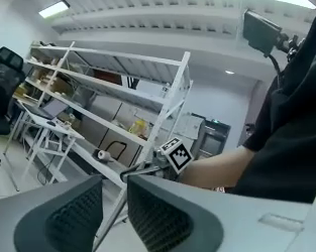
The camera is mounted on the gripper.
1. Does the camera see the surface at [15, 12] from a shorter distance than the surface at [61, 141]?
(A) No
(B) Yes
(A)
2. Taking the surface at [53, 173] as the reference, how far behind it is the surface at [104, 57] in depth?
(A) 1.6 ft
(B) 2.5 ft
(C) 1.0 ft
(A)
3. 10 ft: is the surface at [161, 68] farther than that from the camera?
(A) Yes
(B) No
(B)
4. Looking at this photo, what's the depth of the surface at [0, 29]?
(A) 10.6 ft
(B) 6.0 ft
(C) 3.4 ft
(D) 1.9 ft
(B)
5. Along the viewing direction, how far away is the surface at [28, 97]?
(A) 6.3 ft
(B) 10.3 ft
(A)
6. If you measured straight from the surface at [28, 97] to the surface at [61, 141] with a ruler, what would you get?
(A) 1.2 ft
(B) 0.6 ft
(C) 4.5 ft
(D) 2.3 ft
(C)
